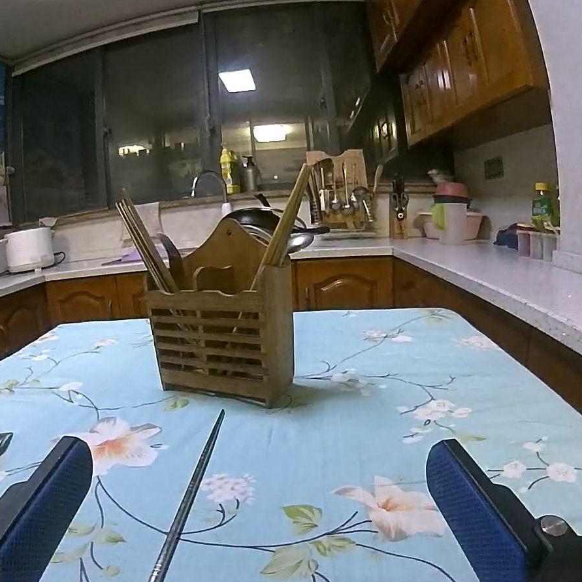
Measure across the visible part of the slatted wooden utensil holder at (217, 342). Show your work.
Actual size ≈ 15.4 cm
Edges: (157, 357), (292, 330)
Apparent size = √((292 − 157)² + (357 − 330)²) = 138 px
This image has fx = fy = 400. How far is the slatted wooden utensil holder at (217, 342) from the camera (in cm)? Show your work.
Depth = focal length × actual size ÷ apparent size = 400 × 15.4 ÷ 138 = 44.6 cm
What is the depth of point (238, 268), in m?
0.441
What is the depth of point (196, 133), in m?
2.010
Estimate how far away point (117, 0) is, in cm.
158.0
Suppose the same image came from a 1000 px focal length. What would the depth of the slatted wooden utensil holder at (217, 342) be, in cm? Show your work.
Depth = focal length × actual size ÷ apparent size = 1000 × 15.4 ÷ 138 = 111.6 cm
